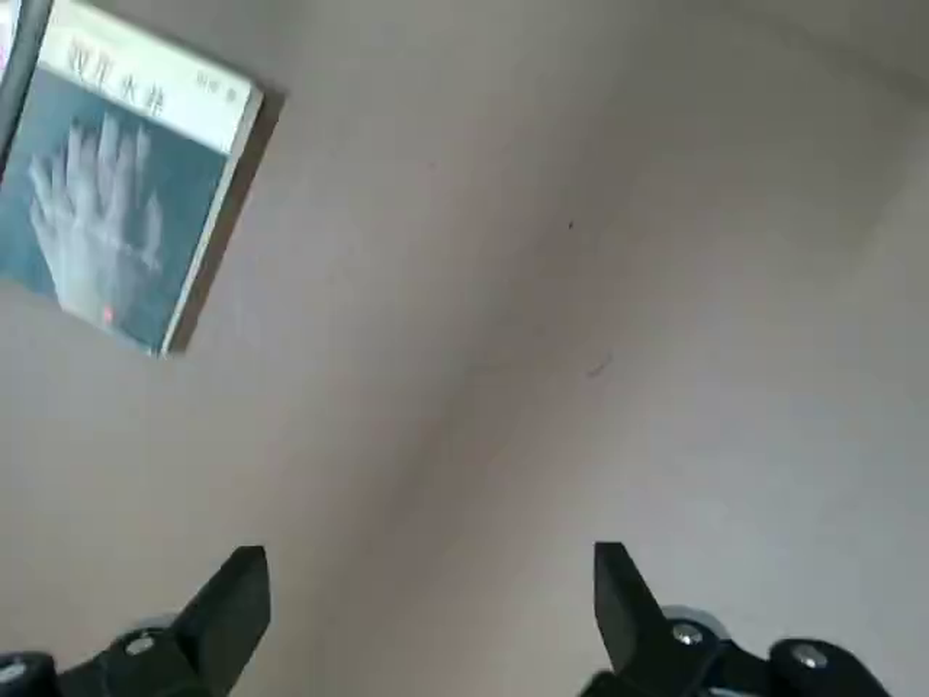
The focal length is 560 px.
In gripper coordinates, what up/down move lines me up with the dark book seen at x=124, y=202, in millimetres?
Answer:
134 millimetres up
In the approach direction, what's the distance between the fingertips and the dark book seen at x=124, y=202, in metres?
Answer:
around 0.276 metres
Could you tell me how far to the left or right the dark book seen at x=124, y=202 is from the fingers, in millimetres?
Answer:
247 millimetres left
